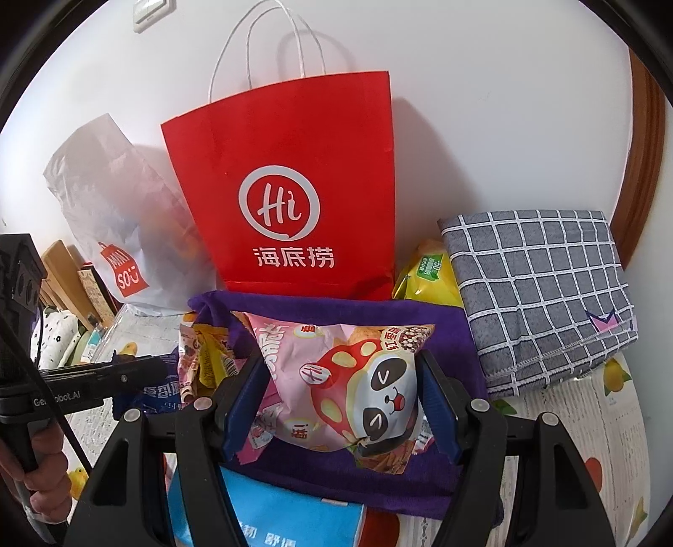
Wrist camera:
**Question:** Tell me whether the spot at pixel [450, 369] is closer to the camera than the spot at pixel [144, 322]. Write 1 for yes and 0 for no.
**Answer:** 1

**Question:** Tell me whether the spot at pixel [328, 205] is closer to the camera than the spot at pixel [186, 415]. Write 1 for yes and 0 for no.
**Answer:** 0

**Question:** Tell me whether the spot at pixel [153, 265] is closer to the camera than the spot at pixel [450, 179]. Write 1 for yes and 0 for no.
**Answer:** 1

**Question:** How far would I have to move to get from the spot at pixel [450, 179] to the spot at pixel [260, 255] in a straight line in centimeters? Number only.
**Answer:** 26.8

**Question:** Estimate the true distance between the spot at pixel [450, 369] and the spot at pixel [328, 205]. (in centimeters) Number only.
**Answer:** 19.9

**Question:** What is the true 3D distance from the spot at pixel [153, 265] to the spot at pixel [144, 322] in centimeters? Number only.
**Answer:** 15.4

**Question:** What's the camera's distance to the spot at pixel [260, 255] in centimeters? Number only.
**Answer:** 28.7

